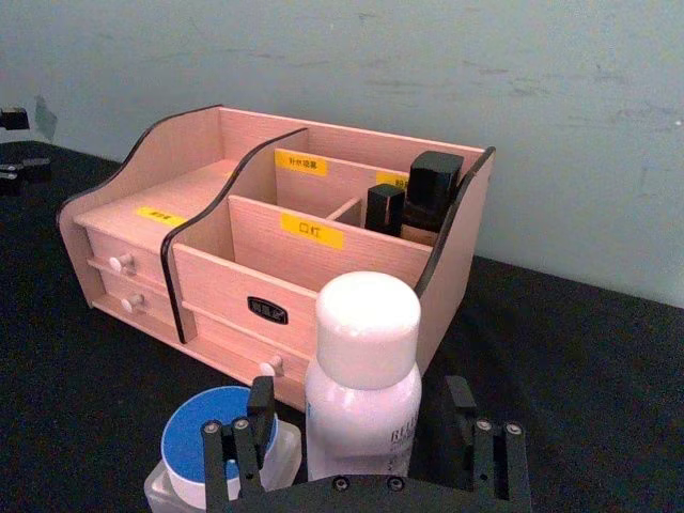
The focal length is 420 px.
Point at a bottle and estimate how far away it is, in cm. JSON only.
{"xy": [361, 384], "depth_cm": 13.7}
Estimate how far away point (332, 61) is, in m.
0.444
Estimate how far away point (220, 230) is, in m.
0.315
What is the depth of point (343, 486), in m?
0.103
